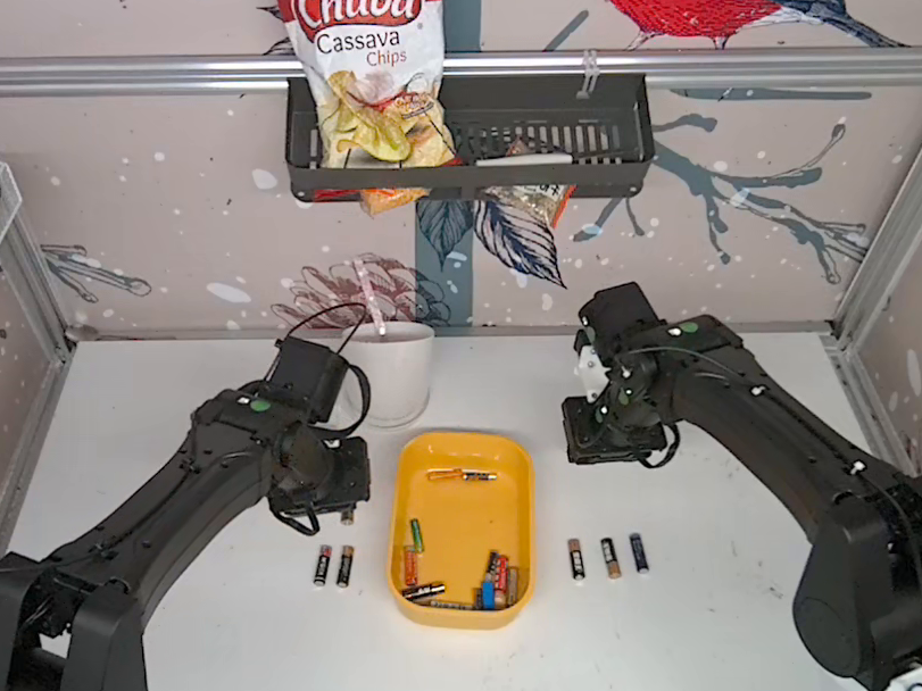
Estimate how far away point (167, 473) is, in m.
0.584
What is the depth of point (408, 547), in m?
0.991
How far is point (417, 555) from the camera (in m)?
0.995
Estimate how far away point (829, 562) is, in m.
0.534
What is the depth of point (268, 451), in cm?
62.9
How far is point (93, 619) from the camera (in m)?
0.462
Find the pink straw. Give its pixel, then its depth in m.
(373, 311), 1.099 m
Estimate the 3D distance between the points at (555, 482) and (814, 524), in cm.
51.3
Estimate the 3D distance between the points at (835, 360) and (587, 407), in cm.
57.9
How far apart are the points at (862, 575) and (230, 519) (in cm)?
43.0
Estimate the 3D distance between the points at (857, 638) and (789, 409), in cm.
16.6
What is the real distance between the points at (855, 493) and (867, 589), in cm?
6.1
